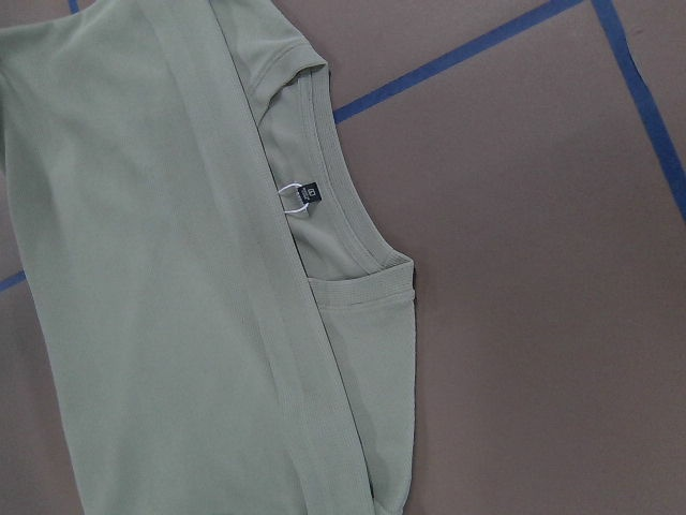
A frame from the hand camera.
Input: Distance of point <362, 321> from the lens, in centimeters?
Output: 35.4 centimeters
